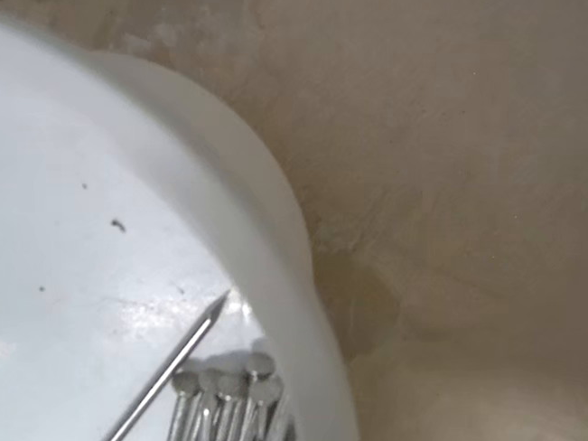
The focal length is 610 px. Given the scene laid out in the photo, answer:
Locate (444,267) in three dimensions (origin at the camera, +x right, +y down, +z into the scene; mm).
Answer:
(33, 9, 130)

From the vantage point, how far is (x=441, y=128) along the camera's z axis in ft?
0.421

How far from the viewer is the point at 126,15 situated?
166mm

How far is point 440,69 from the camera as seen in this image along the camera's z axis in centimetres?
12.8

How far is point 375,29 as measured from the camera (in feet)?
0.439

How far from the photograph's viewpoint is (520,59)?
0.395 feet

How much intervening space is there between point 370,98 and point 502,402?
0.067m

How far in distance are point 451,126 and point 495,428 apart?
6.0cm

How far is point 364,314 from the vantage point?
0.457 ft

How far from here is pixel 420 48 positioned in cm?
12.9

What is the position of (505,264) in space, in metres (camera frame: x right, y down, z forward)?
(0.044, 0.008, 0.124)

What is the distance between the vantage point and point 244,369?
5.57 inches

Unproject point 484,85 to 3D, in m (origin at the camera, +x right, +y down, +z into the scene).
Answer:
(0.040, -0.026, 0.124)

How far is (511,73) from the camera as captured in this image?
0.121m

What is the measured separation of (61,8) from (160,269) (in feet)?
0.279

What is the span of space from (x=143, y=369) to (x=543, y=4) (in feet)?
0.378
